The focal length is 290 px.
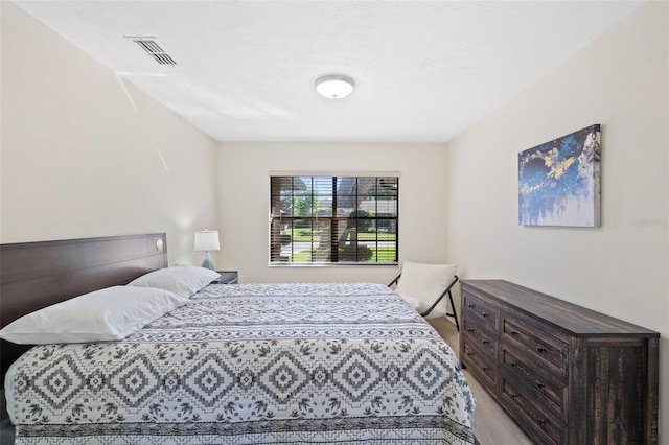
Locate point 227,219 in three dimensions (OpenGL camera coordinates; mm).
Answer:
(-1583, 39, -4348)

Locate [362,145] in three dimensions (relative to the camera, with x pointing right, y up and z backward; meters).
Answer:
(0.41, 1.13, -4.33)

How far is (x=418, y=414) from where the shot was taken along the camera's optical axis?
147 centimetres

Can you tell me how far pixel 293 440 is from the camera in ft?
4.72

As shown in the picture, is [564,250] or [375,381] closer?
[375,381]

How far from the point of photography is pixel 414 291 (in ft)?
12.6

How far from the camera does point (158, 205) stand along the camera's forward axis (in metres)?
2.92

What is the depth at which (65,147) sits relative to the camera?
6.31ft

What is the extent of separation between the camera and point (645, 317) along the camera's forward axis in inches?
60.4

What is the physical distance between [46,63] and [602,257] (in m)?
3.59

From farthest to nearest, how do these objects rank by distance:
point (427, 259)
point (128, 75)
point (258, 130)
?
point (427, 259) > point (258, 130) > point (128, 75)

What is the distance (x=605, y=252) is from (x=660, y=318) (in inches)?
16.8

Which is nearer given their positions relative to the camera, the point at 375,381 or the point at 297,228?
the point at 375,381

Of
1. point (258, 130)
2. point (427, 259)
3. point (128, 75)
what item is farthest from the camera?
point (427, 259)

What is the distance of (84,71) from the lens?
205 centimetres

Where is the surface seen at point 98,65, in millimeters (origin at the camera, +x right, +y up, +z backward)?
(-1748, 1167, -2182)

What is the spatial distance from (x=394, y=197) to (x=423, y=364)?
322 cm

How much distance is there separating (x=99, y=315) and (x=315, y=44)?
2.01m

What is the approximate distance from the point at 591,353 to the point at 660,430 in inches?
19.5

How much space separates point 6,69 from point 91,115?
21.7 inches

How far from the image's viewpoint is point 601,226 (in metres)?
1.79

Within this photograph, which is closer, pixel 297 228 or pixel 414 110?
pixel 414 110

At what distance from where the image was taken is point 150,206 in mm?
2791
